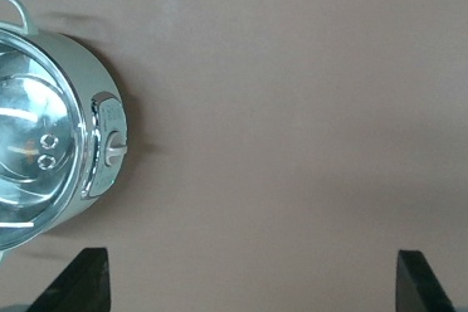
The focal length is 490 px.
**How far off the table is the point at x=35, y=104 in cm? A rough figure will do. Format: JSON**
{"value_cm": 9}

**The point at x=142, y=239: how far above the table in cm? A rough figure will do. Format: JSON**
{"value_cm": 0}

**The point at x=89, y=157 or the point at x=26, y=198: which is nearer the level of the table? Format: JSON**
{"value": "point at x=26, y=198"}

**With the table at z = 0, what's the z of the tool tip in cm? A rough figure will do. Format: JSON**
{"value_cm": 47}

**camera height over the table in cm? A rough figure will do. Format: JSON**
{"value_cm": 63}

